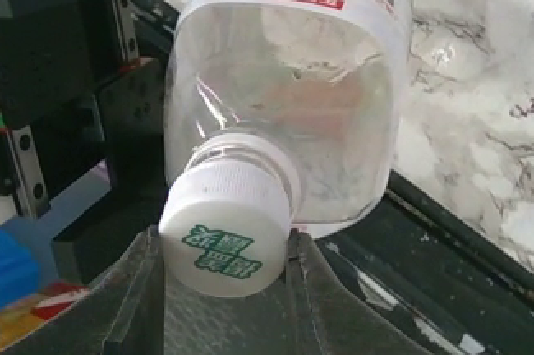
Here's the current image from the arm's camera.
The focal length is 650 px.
**What does the small round whitish plastic cap at (227, 212) measure across, in inches? Leave out the unit.**
1.1

**How far from the camera would you say the small round whitish plastic cap at (227, 212) is, in inches? Leave out the unit.**
5.6

